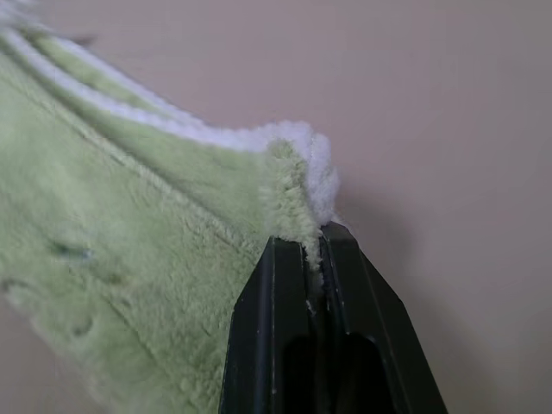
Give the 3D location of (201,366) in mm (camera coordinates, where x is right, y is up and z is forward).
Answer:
(-16, -36, 77)

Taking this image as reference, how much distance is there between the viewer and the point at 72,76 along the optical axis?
0.521 feet

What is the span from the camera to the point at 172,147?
123mm

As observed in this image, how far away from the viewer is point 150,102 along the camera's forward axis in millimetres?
144

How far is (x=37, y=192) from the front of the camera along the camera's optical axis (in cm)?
11.6

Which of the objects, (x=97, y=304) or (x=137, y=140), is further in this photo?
(x=137, y=140)

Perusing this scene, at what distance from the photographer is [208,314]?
0.08 metres

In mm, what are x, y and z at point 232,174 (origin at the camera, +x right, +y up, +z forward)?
(-13, 11, 110)

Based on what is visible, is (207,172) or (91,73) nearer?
(207,172)

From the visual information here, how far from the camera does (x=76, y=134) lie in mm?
128

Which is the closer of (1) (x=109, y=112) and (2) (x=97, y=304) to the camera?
(2) (x=97, y=304)

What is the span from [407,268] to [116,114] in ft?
0.42

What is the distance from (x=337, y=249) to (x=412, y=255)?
6.8 cm

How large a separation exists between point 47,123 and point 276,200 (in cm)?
10.7

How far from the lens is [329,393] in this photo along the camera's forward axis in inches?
2.64

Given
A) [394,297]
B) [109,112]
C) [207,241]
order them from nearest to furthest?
[394,297]
[207,241]
[109,112]

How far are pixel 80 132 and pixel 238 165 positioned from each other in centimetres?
6.6

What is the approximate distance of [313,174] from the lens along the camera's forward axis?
91mm

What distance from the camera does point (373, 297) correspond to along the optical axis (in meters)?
0.07

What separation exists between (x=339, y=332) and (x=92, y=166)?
101mm

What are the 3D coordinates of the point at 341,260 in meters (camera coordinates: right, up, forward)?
(0.015, -0.011, 0.071)

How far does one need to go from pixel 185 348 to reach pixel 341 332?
0.04 metres

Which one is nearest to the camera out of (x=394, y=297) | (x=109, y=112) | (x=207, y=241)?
(x=394, y=297)
